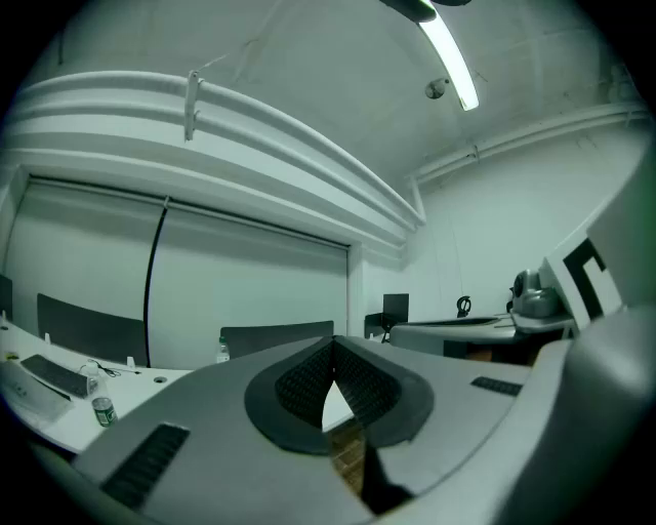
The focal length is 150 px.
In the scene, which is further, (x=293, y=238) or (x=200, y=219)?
(x=293, y=238)

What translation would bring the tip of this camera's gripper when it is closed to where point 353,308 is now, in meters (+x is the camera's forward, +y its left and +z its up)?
(1.509, -0.241, -0.462)

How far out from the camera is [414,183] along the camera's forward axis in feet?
6.217

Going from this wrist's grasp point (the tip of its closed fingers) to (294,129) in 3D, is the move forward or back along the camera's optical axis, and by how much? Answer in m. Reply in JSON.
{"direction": "forward", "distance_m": 0.566}

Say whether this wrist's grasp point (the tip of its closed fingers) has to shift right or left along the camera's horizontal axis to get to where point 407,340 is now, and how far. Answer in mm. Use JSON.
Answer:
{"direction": "right", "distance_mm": 53}

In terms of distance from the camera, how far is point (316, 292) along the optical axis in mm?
1462

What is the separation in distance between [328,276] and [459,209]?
2.104 m

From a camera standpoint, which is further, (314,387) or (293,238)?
(293,238)

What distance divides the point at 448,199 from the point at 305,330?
260.2 cm

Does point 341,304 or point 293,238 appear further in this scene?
point 341,304

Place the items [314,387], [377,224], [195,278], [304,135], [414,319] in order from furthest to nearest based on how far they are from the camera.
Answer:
[414,319] > [377,224] > [195,278] > [304,135] > [314,387]

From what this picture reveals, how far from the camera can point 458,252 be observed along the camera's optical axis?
69.00 inches

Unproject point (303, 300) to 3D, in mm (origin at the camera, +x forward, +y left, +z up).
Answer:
(1363, 236, -367)

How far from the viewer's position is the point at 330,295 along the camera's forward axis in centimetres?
156.3

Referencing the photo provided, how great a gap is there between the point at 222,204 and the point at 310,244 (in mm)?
845

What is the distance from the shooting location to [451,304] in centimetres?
171.5

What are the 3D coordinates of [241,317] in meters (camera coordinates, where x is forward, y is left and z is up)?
(1.008, 0.649, -0.418)

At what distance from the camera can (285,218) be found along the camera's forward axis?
1.214 m

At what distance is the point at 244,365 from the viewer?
61 millimetres

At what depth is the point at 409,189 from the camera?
87.61 inches

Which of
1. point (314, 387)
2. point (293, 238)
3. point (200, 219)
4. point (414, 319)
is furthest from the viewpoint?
point (414, 319)

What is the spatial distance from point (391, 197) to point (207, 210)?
4.862ft

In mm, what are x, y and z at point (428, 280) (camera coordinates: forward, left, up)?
(2013, -1430, -290)

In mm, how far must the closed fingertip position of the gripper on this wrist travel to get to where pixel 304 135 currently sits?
974

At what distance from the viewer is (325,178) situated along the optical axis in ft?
3.467

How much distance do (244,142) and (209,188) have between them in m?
0.386

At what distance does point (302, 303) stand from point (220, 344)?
2.626ft
